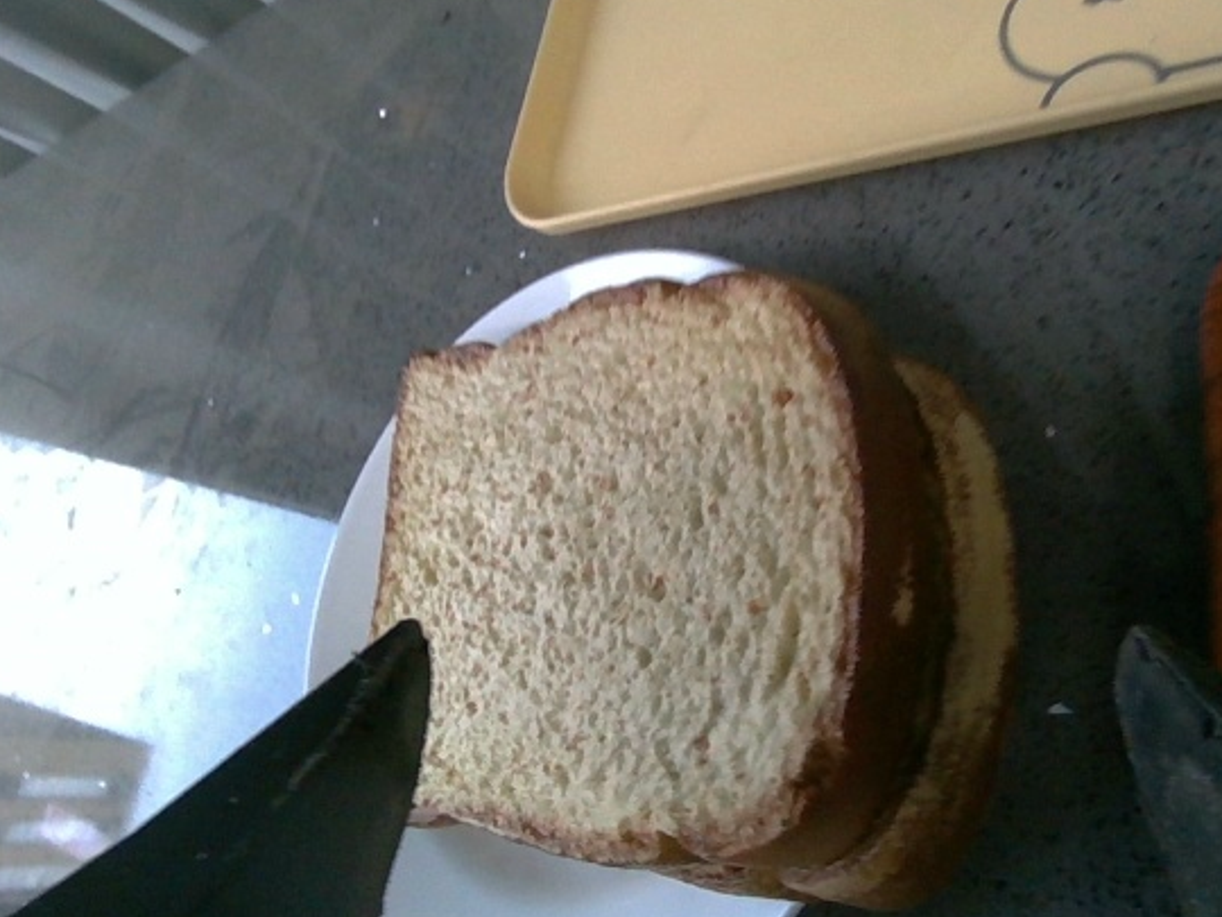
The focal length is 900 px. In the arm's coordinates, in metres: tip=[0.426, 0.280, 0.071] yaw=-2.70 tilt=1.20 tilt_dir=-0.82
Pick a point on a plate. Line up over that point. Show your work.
Plate: pixel (485, 906)
Spot straight below the gripper: (955, 746)
Offset right in the picture ~ -0.141 m
Offset up in the picture ~ -0.012 m
Picture right, in the arm's axes = (cos(yaw), sin(yaw)) = (cos(-2.70), sin(-2.70)) = (-0.904, -0.427)
Picture up, in the arm's axes = (-sin(yaw), cos(yaw)) = (0.427, -0.904)
Move = offset right * picture right + offset up * picture up = -0.141 * (-0.904, -0.427) + (-0.012) * (0.427, -0.904) = (0.122, 0.071) m
Goal = tip + move = (0.426, 0.280) + (0.122, 0.071) = (0.548, 0.351) m
Length of the move = sqrt(0.122**2 + 0.071**2) = 0.141 m
Lined up before the move (within 0.02 m)? 0.141 >= 0.02, so no
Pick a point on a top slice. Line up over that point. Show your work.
Top slice: pixel (650, 537)
Spot straight below the gripper: (955, 746)
Offset right in the picture ~ -0.045 m
Offset up in the picture ~ 0.039 m
Picture right, in the arm's axes = (cos(yaw), sin(yaw)) = (cos(-2.70), sin(-2.70)) = (-0.904, -0.427)
Picture up, in the arm's axes = (-sin(yaw), cos(yaw)) = (0.427, -0.904)
Move = offset right * picture right + offset up * picture up = -0.045 * (-0.904, -0.427) + 0.039 * (0.427, -0.904) = (0.057, -0.016) m
Goal = tip + move = (0.426, 0.280) + (0.057, -0.016) = (0.483, 0.264) m
Length of the move = sqrt(0.057**2 + (-0.016)**2) = 0.059 m
Lined up before the move (within 0.02 m)? 0.059 >= 0.02, so no
